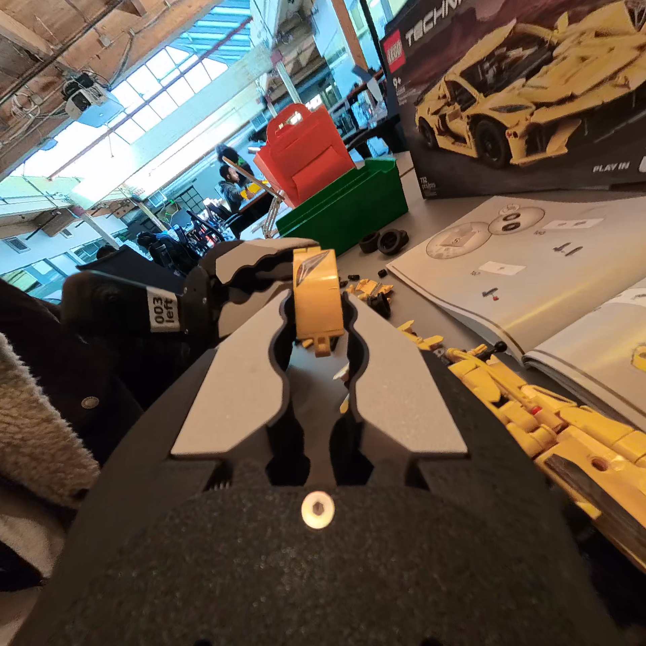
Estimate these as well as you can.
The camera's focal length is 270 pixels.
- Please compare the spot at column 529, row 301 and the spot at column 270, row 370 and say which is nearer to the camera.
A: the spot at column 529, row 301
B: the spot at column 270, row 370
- B
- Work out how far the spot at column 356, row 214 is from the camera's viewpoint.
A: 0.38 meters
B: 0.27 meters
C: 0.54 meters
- C
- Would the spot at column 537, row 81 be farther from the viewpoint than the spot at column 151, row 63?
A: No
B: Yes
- A
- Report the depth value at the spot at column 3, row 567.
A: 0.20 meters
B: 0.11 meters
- A
